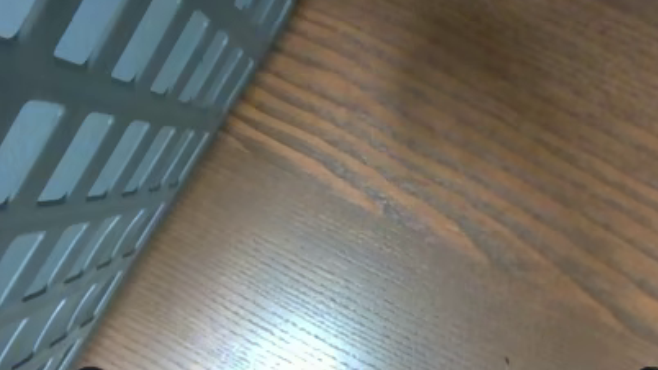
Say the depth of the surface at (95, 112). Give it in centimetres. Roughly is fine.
14 centimetres
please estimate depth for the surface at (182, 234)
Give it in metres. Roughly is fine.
0.29 metres
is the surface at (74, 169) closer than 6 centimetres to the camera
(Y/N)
N
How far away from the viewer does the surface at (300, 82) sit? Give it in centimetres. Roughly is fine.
28 centimetres
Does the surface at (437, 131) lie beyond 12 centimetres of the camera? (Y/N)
Y
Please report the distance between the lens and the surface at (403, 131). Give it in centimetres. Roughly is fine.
27 centimetres
